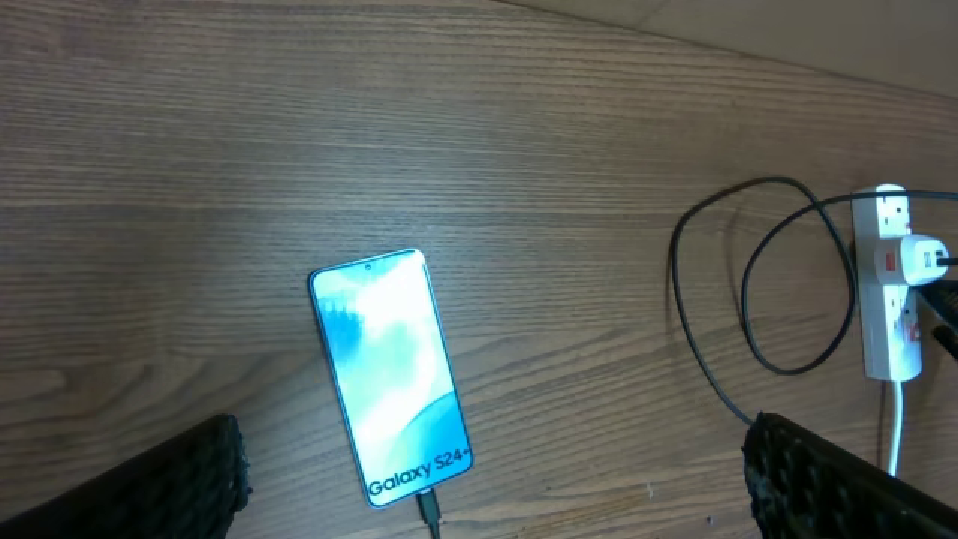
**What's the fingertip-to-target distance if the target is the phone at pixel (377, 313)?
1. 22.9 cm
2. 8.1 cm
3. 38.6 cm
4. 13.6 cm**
1. 22.9 cm

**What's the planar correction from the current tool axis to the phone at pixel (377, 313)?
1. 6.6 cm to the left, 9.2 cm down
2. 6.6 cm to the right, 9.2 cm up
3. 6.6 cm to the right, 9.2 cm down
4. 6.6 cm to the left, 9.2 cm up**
1. 6.6 cm to the left, 9.2 cm down

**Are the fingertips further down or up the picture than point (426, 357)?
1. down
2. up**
1. down

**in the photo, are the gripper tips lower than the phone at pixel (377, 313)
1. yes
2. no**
1. yes

